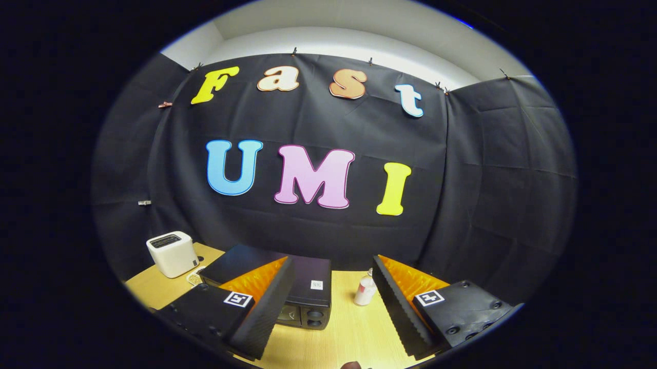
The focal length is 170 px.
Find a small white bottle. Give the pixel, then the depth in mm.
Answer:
(365, 290), 412 mm

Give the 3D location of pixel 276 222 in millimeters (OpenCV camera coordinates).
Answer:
(-271, 173, 763)

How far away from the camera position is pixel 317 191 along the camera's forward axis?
783 mm

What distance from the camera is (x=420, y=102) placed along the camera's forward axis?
85.2 centimetres

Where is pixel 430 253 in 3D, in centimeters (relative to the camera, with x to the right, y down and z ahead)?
(62.0, 45.8, 87.2)

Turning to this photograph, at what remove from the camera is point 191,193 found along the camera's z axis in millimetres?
676

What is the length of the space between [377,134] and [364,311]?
89.9 centimetres

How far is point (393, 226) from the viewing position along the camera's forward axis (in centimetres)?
85.6

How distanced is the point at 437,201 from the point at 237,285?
3.543ft

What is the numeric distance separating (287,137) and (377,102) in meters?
0.551

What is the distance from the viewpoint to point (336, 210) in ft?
2.627

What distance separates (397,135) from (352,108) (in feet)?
0.980

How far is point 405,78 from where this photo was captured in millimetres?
830

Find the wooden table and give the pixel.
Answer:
(354, 333)

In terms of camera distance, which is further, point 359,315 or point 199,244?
point 199,244

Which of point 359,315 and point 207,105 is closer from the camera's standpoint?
point 359,315

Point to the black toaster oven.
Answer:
(308, 286)

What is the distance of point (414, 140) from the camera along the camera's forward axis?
0.854 metres

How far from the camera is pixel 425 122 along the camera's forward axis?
864 mm

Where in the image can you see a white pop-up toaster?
(172, 253)
